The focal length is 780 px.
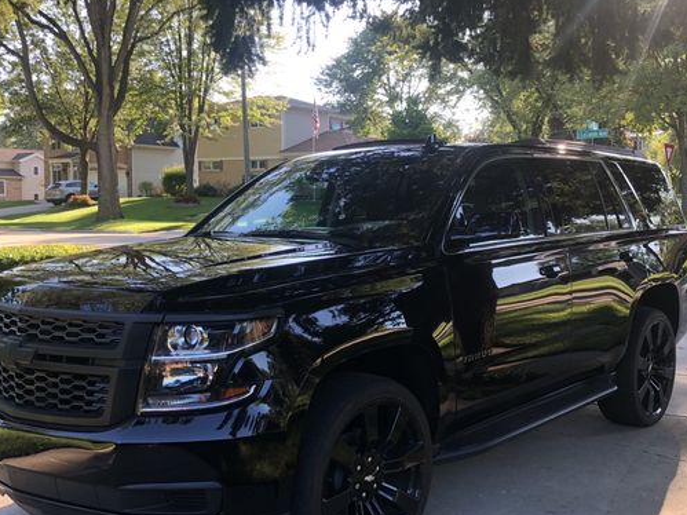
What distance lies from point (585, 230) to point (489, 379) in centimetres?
142

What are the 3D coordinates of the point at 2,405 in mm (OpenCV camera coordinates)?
(-1375, 599, 3204)

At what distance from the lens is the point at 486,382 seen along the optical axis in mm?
3793

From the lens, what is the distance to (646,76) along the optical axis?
2466cm

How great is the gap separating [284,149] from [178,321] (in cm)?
5264

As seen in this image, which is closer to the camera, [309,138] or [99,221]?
[99,221]

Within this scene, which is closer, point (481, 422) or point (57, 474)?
point (57, 474)

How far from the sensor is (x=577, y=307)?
444 centimetres

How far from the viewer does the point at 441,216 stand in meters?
3.80

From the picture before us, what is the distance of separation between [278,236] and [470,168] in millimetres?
1061

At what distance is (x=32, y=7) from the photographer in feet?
26.3

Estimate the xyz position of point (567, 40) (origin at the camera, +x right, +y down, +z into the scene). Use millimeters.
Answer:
(2215, -2138, 7640)

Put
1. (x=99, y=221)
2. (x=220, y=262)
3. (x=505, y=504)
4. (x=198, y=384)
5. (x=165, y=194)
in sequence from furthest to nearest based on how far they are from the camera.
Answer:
(x=165, y=194) > (x=99, y=221) > (x=505, y=504) > (x=220, y=262) > (x=198, y=384)

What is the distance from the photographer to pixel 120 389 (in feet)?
9.19

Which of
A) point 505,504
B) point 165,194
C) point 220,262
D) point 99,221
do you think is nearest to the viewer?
point 220,262

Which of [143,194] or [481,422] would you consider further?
[143,194]

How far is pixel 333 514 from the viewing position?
310 cm

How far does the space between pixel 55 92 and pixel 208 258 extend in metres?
48.8

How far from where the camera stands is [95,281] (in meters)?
3.13

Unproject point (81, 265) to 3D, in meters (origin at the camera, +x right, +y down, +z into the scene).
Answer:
(-1.17, 0.04, 3.55)

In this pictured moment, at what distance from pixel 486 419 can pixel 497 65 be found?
5127mm

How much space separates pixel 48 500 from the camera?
2.99m

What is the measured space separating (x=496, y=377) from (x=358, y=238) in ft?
3.23
